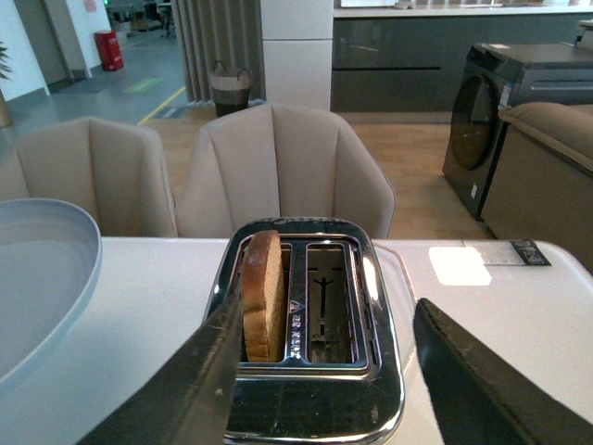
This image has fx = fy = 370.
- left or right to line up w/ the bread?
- left
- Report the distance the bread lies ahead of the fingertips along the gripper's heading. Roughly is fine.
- 141mm
